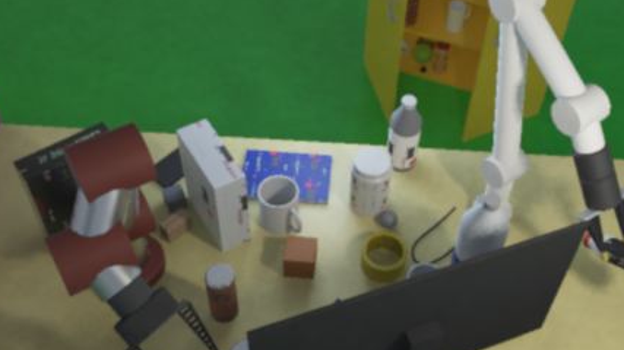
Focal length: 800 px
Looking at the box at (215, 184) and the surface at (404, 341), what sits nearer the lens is the surface at (404, 341).
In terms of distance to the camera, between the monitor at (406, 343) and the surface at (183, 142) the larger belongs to the surface at (183, 142).
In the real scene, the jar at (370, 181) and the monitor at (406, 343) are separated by 1.5 ft, point to point.
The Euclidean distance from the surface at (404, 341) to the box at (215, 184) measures 1.6 ft.
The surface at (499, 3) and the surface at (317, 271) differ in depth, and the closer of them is the surface at (499, 3).
